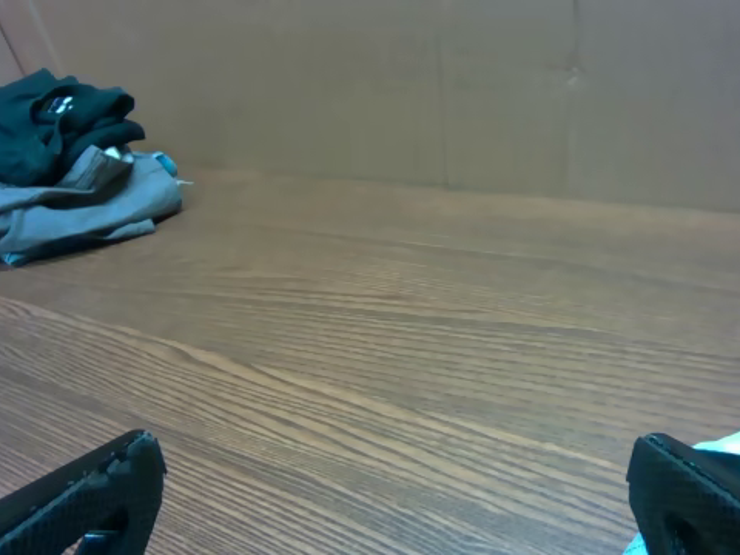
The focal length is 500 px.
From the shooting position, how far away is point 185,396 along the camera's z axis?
1.201ft

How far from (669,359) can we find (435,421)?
0.174 m

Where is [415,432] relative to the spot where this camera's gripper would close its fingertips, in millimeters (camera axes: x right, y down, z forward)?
(25, 63, 221)

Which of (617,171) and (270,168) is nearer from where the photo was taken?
(617,171)

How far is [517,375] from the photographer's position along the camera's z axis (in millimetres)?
348

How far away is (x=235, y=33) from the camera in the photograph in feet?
2.197

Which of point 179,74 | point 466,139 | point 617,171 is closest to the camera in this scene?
point 617,171

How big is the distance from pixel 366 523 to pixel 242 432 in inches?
4.27

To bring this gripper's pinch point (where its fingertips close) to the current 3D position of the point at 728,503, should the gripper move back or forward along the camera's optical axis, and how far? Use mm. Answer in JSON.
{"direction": "back", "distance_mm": 29}

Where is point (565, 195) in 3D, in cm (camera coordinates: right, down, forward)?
(23.2, -9.8, 58.1)

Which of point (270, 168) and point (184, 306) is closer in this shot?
point (184, 306)

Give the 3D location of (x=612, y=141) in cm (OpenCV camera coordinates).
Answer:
(26.4, -14.8, 52.8)

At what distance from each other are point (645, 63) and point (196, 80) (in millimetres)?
594

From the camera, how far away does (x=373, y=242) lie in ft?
1.766

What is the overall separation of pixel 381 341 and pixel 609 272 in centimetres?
21.9

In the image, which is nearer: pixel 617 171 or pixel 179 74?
pixel 617 171

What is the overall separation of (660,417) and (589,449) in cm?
5.5

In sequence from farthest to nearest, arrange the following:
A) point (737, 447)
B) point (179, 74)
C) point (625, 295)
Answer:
1. point (179, 74)
2. point (625, 295)
3. point (737, 447)

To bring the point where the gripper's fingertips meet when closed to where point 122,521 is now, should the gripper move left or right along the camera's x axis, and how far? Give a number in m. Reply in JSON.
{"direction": "left", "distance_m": 0.046}

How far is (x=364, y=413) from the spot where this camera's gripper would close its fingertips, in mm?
245

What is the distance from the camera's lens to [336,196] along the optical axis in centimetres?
66.0

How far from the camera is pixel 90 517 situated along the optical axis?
7.6cm

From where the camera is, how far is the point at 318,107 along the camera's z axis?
672 millimetres

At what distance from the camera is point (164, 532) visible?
0.911ft

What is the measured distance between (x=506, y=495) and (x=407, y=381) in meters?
0.107

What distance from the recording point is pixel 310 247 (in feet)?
1.780

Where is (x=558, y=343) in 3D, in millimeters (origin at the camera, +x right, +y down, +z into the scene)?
(143, 49, 371)
